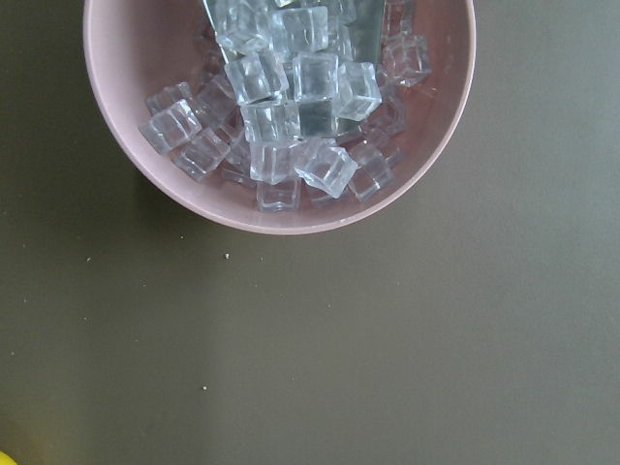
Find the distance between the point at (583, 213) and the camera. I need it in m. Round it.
0.34
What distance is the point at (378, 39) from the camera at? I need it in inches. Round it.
9
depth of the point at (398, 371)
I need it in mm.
341
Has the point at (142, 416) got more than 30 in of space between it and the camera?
no
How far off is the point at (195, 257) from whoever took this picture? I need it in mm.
326
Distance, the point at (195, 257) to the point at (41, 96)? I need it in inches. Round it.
6
